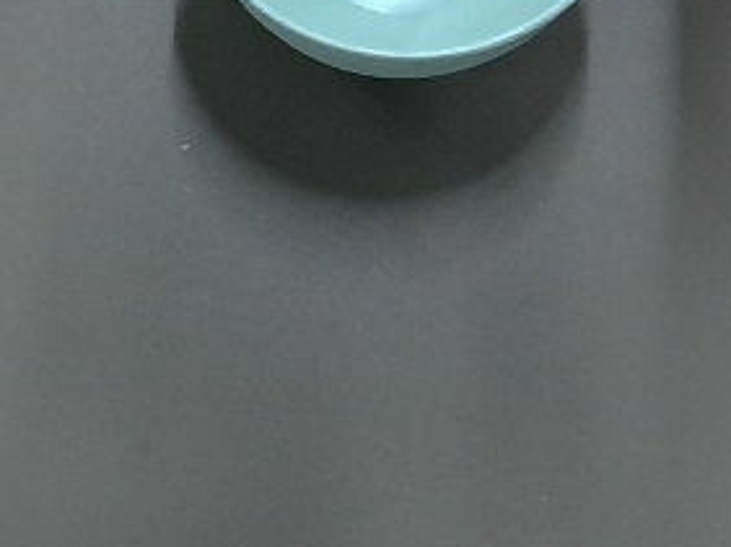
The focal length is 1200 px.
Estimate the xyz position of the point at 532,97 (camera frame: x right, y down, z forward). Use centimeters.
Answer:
(5.4, -5.7, 39.8)

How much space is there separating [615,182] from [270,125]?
0.369 ft

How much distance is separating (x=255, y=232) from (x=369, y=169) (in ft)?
0.138

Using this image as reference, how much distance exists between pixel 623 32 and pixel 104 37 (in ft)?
0.562

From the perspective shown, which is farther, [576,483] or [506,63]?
[506,63]

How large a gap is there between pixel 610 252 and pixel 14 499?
0.662 ft

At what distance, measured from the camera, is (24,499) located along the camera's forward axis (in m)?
0.361

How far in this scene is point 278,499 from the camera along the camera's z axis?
0.363 meters

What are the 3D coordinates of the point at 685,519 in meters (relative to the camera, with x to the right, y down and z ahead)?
(0.097, 0.075, 0.365)

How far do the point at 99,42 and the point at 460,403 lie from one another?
0.551 ft

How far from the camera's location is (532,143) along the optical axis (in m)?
0.394

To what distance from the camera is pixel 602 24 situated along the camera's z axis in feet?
1.329

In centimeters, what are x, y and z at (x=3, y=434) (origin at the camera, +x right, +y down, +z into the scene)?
(-11.3, 5.0, 36.5)

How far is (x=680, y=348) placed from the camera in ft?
1.242

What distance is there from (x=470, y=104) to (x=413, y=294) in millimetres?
66

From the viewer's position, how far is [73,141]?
15.35 inches

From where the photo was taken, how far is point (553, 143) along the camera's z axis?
0.394 metres

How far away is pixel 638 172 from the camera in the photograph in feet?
1.288

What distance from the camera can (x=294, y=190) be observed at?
1.272ft

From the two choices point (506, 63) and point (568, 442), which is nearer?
point (568, 442)
